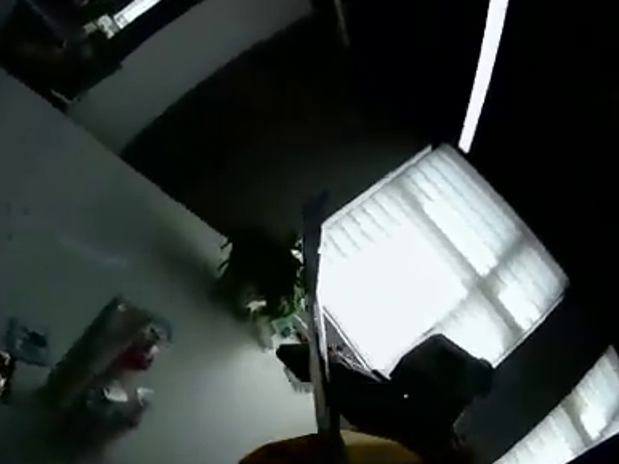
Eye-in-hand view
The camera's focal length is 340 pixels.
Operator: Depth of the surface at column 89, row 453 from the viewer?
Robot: around 10.2 inches
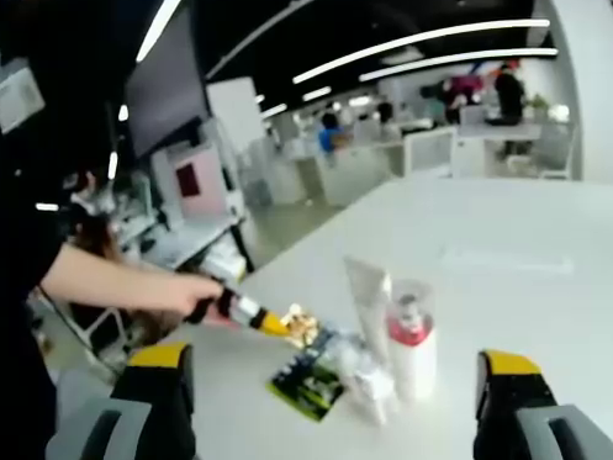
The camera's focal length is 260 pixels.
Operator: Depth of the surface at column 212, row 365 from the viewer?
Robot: around 16.4 inches
